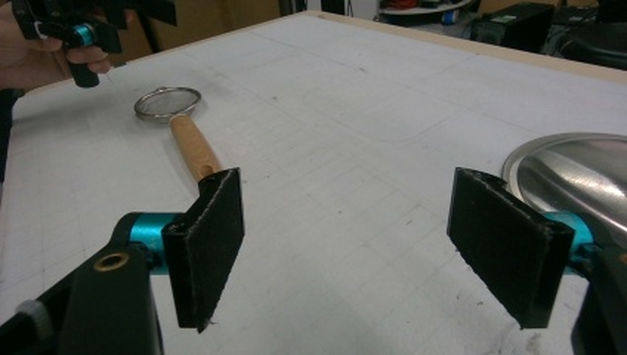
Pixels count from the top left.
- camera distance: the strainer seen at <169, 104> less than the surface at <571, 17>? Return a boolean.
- true
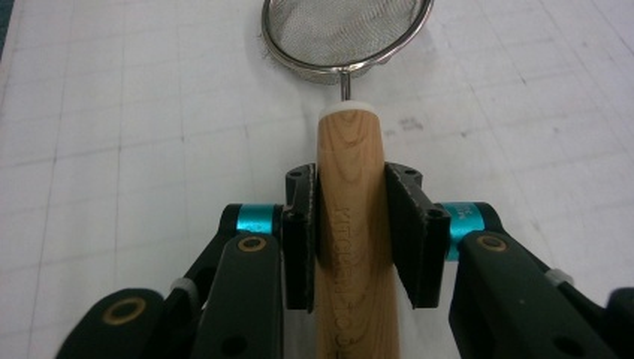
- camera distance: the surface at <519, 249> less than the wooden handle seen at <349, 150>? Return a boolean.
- true
